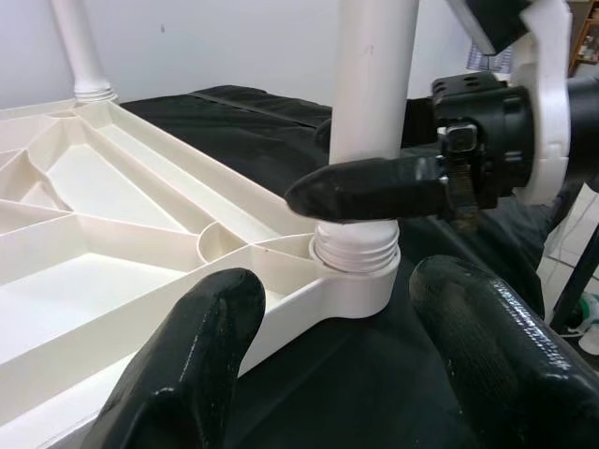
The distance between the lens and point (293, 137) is 18.4 inches.
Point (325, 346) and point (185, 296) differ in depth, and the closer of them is point (185, 296).
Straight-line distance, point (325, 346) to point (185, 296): 5.3 inches.
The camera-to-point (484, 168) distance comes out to 6.2 inches.
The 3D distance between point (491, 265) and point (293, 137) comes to 11.0 inches.
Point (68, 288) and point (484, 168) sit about 9.2 inches from each other.
